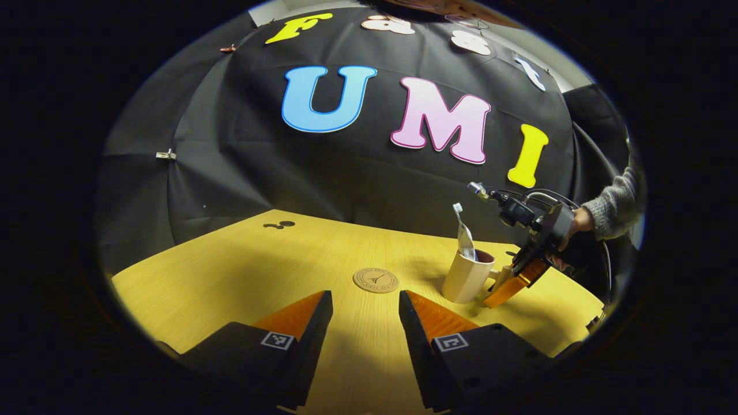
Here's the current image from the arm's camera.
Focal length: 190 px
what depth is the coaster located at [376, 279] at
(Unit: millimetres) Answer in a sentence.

In this image, the depth of the coaster located at [376, 279] is roughly 339 millimetres.

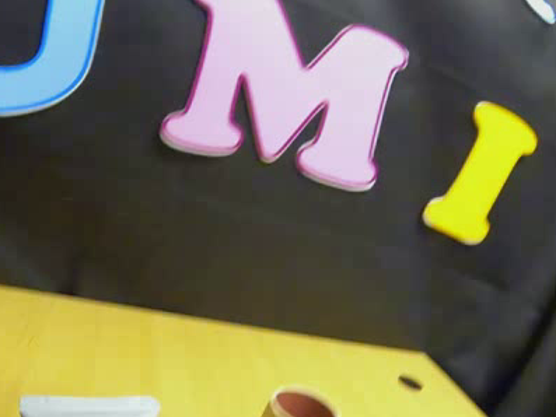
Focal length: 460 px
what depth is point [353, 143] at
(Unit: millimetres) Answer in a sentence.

In this image, the depth of point [353, 143] is roughly 738 millimetres.

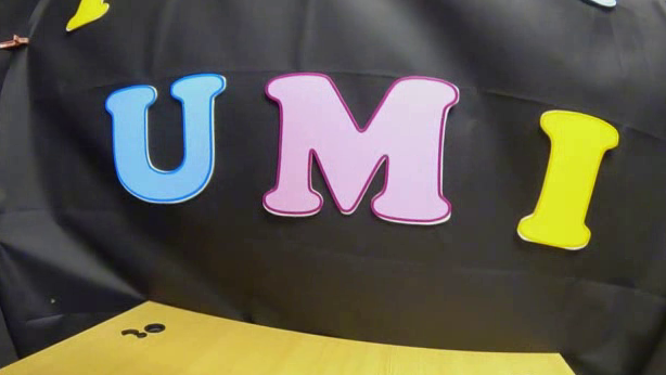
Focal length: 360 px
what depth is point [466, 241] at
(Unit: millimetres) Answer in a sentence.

In this image, the depth of point [466, 241] is roughly 613 millimetres.

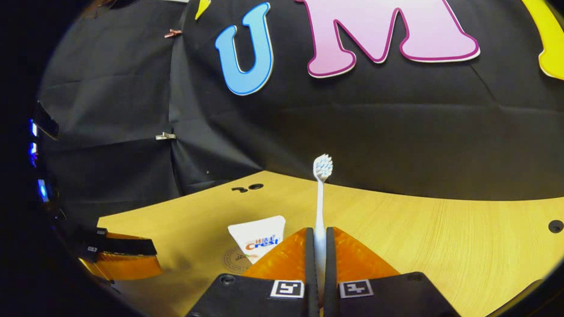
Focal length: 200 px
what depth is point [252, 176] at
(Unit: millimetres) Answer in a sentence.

In this image, the depth of point [252, 176] is roughly 786 millimetres.

